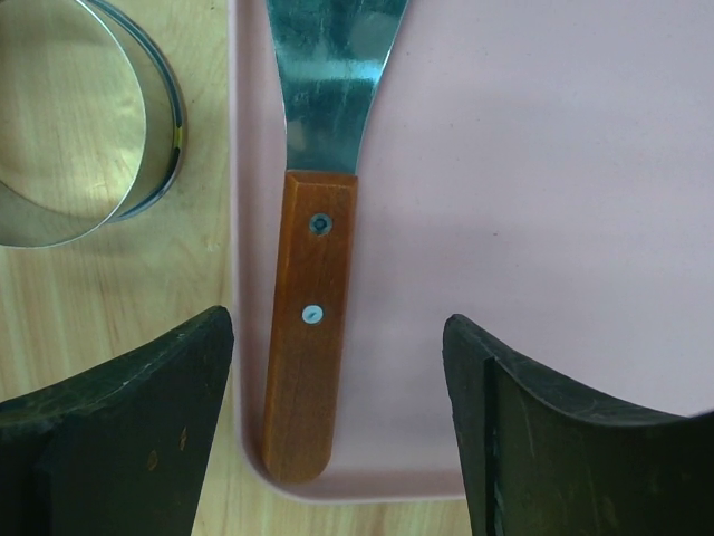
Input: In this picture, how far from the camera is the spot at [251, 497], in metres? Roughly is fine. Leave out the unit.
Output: 0.20
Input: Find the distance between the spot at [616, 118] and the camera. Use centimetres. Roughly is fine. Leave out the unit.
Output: 16
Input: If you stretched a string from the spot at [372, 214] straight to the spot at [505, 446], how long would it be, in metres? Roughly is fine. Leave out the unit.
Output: 0.09
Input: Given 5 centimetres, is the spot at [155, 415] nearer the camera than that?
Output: No.
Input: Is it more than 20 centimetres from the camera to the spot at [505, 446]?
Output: No.
